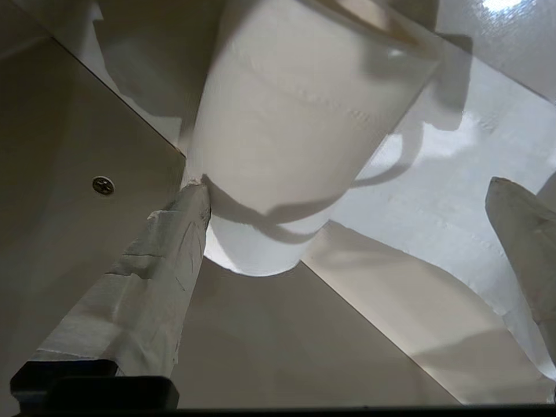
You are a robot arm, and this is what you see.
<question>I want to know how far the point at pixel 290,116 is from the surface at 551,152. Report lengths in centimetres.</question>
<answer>11.5</answer>
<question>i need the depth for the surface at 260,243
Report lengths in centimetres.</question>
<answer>14.5</answer>
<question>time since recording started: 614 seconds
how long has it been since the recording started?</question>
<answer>it's been 614 seconds since the recording started.</answer>
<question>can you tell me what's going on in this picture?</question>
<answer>a pale, cup-like cylinder sits between two tape-covered gripper fingers, over flat greyish panels with shadows across them.</answer>
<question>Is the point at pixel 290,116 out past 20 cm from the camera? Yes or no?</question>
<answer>no</answer>
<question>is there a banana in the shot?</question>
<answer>no, there isn't one</answer>
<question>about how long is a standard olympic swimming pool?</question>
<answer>50 metres</answer>
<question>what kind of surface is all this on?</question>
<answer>smooth, flat greyish panels</answer>
